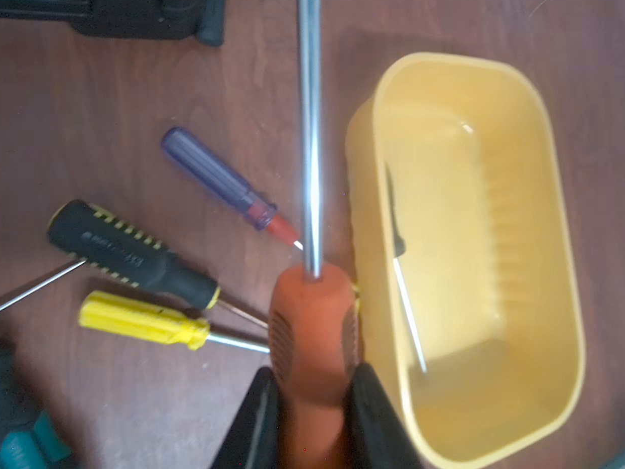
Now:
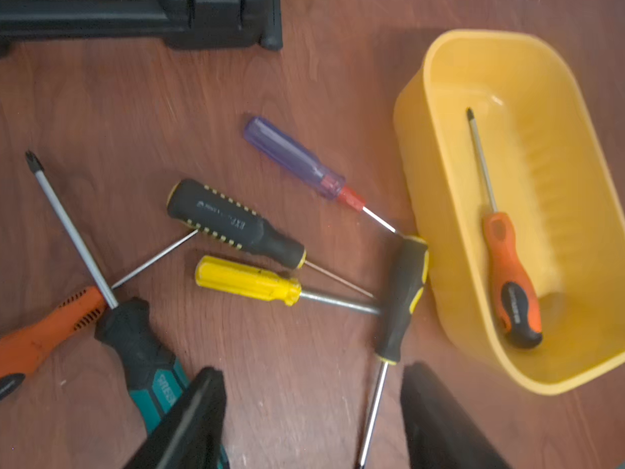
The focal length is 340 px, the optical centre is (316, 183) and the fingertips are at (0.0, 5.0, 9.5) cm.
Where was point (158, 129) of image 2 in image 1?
[54, 131]
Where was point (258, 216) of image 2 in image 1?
[162, 249]
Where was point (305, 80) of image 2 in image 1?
[247, 85]
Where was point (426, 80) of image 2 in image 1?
[376, 110]
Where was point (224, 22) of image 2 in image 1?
[137, 12]
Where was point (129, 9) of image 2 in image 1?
out of view
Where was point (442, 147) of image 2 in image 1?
[382, 187]
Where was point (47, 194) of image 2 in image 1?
out of view
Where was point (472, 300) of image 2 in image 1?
[391, 358]
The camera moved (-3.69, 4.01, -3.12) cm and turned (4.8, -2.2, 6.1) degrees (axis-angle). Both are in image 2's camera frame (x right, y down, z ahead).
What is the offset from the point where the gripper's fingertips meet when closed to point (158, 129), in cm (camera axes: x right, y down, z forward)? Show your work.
Match in image 1: (54, 131)
Lens distortion: small
With the camera's turn undone = (54, 131) rotated by (-4.8, 2.2, -6.1) degrees = (73, 187)
Disparity in x = 73 − 158 = -85 px
Pixels from centre = 73 − 316 = -243 px
Depth = (focal length × move right − pixels from centre × move ahead) ÷ disparity = (340 × (-3.69) − (-243) × (-3.12)) ÷ (-85) = (-1254.6 − 758.16) ÷ (-85) = -2012.76 ÷ (-85) = 23.7 cm
Right of the camera ≈ -11.0 cm
Down from the camera ≈ -3.5 cm
From the fingertips = (right, down, depth) − fingertips = (-11.0, -3.5, 23.7) − (0.0, 5.0, 9.5) = (-11.0, -8.5, 14.2) cm
Is that point where the fingertips would close? no
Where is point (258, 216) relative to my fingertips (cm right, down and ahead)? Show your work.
Match in image 1: (162, 249)
Lens distortion: small
With the camera's turn undone = (162, 249) rotated by (-4.8, 2.2, -6.1) degrees = (184, 293)
Disparity in y = 293 − 216 = 77 px
Pixels from centre = 293 − 183 = 110 px
Depth = (focal length × move down − pixels from centre × move ahead) ÷ disparity = (340 × 4.01 − 110 × (-3.12)) ÷ 77 = (1363.4 − (-343.2)) ÷ 77 = 1706.6 ÷ 77 = 22.2 cm
Right of the camera = (x − centre x) × depth ÷ focal length = (258 − 316) × 22.2 ÷ 340 = -3.8 cm
Down from the camera = (y − centre y) × depth ÷ focal length = (216 − 183) × 22.2 ÷ 340 = 2.2 cm
From the fingertips = (right, down, depth) − fingertips = (-3.8, 2.2, 22.2) − (0.0, 5.0, 9.5) = (-3.8, -2.8, 12.7) cm
Is that point where the fingertips would close? no
